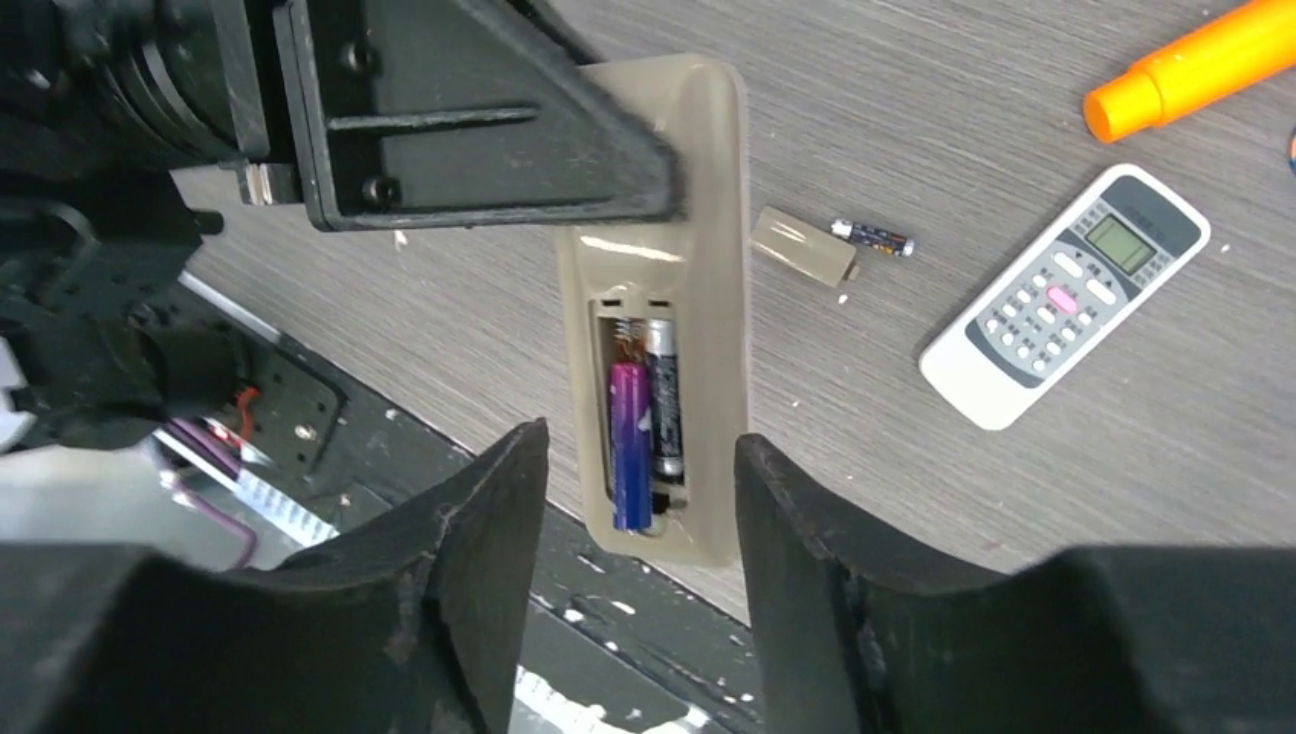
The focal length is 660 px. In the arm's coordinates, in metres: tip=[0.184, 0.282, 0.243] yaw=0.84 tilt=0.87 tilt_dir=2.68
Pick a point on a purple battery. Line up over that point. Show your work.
Purple battery: at (627, 386)
Spot straight below the gripper: (667, 430)
Gap right in the image ≈ -0.009 m
Gap up in the image ≈ 0.013 m
Image right, in the arm's axes = (cos(yaw), sin(yaw)) = (cos(0.84), sin(0.84)) = (0.667, 0.745)
Image up, in the arm's axes = (-sin(yaw), cos(yaw)) = (-0.745, 0.667)
Move = gap right × image right + gap up × image up = -0.009 × (0.667, 0.745) + 0.013 × (-0.745, 0.667) = (-0.016, 0.002) m
New position = tip + move = (0.184, 0.282) + (-0.016, 0.002) = (0.168, 0.284) m
Length of the move = √((-0.016)² + 0.002²) = 0.016 m
Already lined up (within 0.02 m)? 0.016 < 0.02, so yes
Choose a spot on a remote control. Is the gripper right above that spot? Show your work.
Remote control: at (1127, 233)
Spot straight below the gripper: (667, 430)
Gap right in the image ≈ 0.165 m
Gap up in the image ≈ 0.073 m
Image right, in the arm's axes = (cos(yaw), sin(yaw)) = (cos(0.84), sin(0.84)) = (0.667, 0.745)
Image up, in the arm's axes = (-sin(yaw), cos(yaw)) = (-0.745, 0.667)
Move = gap right × image right + gap up × image up = 0.165 × (0.667, 0.745) + 0.073 × (-0.745, 0.667) = (0.056, 0.172) m
New position = tip + move = (0.184, 0.282) + (0.056, 0.172) = (0.240, 0.454) m
Length of the move = √(0.056² + 0.172²) = 0.181 m
Lined up (within 0.02 m)? 0.181 ≥ 0.02, so no
